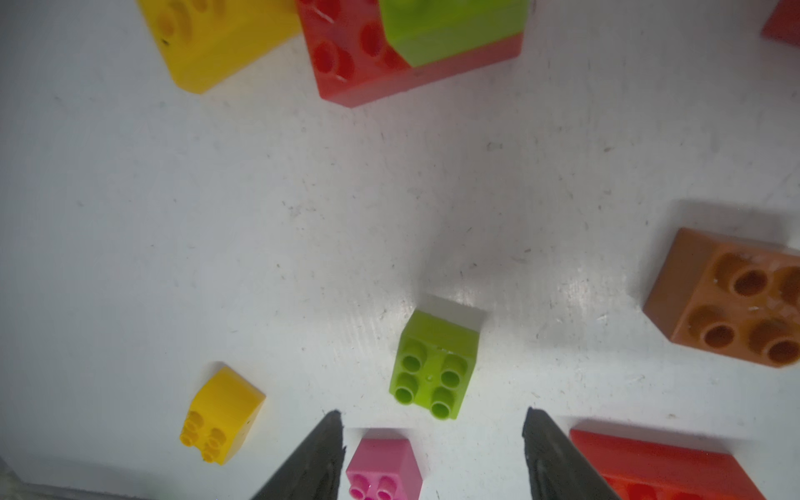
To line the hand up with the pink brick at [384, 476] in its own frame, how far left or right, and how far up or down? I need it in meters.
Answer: left by 0.020; down by 0.073
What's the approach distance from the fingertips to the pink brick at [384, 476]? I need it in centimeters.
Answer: 2.1
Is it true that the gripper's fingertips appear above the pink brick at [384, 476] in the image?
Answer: yes
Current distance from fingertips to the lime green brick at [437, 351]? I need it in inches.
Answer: 1.0
